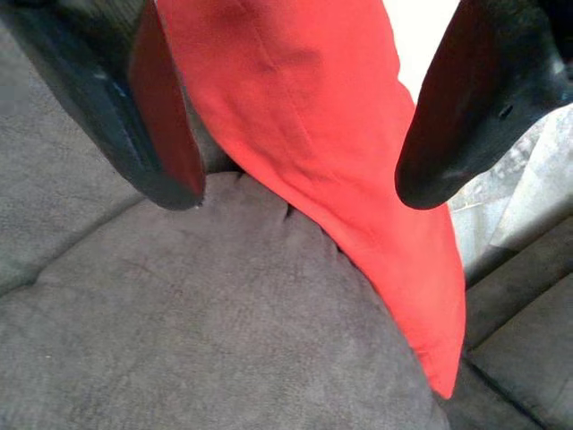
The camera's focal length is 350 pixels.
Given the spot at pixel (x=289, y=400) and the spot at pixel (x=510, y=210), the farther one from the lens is the spot at pixel (x=510, y=210).
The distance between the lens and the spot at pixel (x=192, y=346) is 16.7 cm.
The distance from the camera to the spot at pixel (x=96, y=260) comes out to 19.6 cm.
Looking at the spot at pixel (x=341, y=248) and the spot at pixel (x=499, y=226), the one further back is the spot at pixel (x=499, y=226).
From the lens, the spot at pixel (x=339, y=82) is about 16.0 cm away.
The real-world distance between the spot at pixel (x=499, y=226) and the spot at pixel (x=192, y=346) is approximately 109.1 cm.
